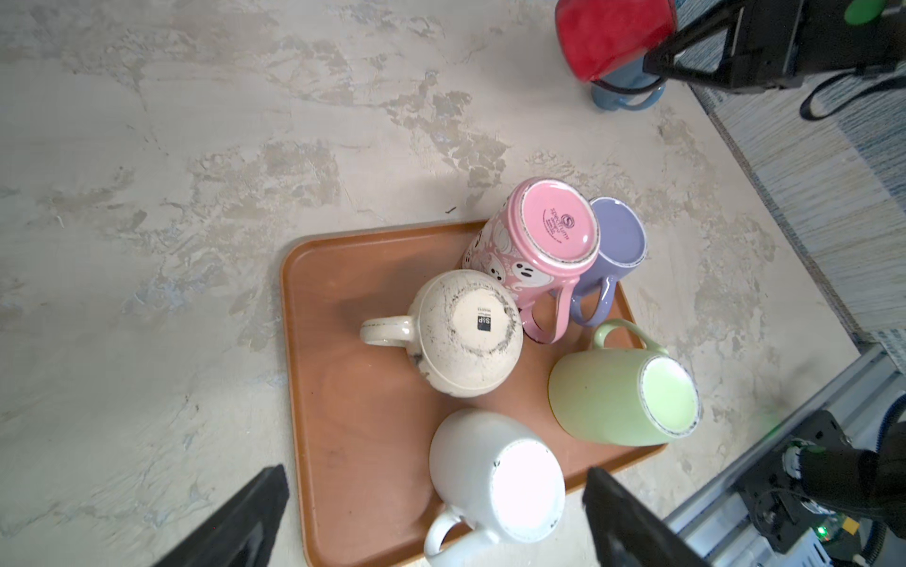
If we cropped this photo down to only its right half, would the red mug at column 608, row 32 still be in it?
A) yes
B) no
A
If the photo is rotated 90 degrees clockwise, which ends up farther right: the white mug at column 457, row 333 or the red mug at column 608, row 32?
A) the white mug
B) the red mug
B
In a copy of this image mirrored top-to-bottom, is the white mug at column 457, row 333 to the right or left of the red mug at column 608, row 32?
A) left
B) right
A
